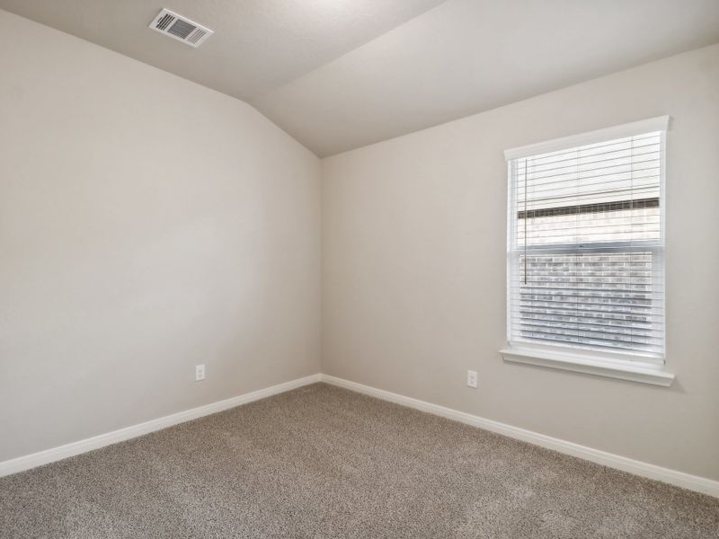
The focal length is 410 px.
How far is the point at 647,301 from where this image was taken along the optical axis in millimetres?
2317

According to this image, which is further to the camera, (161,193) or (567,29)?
(161,193)

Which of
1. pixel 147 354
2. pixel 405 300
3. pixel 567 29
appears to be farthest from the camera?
pixel 405 300

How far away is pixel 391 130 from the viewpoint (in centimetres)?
343

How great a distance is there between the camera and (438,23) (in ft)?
7.71

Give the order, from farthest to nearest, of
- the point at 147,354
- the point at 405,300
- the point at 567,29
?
the point at 405,300
the point at 147,354
the point at 567,29

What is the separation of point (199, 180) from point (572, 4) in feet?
8.70

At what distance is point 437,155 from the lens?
3.23 meters

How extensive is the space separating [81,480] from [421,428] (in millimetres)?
2100

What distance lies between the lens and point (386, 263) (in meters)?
3.62

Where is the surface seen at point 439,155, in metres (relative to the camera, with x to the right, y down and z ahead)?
(0.63, -0.88, 3.21)

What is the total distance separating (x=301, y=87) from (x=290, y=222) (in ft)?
3.99

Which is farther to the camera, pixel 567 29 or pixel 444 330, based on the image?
pixel 444 330

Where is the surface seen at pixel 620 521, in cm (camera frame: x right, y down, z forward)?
(121, 117, 192)

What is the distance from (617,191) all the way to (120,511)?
3.15 metres

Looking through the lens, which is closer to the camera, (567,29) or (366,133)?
(567,29)

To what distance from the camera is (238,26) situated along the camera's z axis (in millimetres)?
2487

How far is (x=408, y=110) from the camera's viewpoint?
3.13 m

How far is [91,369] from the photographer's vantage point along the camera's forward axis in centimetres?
268

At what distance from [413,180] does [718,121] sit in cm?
189

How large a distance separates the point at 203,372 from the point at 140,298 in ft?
2.52

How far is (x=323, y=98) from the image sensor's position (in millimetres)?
3240

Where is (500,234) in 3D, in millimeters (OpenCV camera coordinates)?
(982, -248, 2886)
